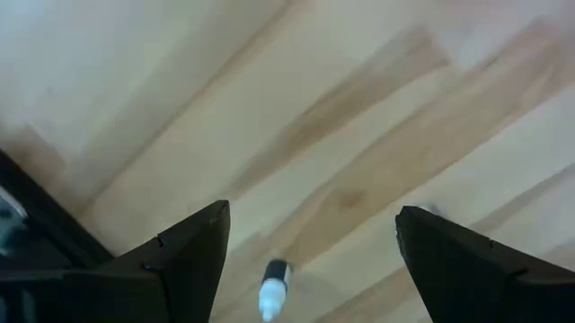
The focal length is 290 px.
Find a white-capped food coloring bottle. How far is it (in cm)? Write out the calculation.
Position in the image: (273, 289)
Opposite edges: (260, 287), (286, 293)
Size in pixels = √((286 − 260)² + (293 − 287)²) = 27 px
True size ≈ 1.8 cm
Depth = focal length × true size ÷ size in pixels = 290 × 1.8 ÷ 27 = 19.3 cm
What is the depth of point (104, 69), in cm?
20.1
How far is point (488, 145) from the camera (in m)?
0.179
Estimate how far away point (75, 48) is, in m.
0.199
